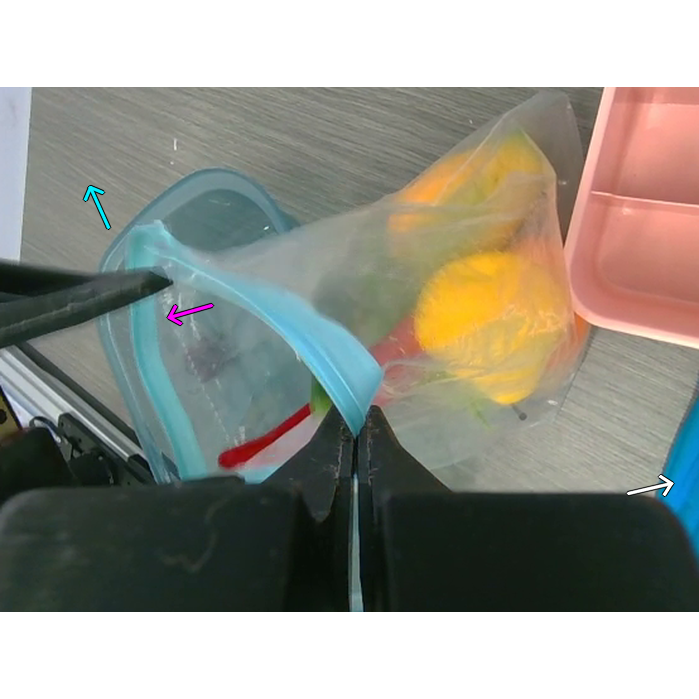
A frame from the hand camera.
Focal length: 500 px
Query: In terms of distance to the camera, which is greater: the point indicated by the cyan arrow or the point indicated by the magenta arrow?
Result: point indicated by the cyan arrow
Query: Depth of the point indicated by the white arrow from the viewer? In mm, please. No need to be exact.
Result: 307
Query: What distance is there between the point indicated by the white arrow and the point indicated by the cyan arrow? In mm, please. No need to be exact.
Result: 619
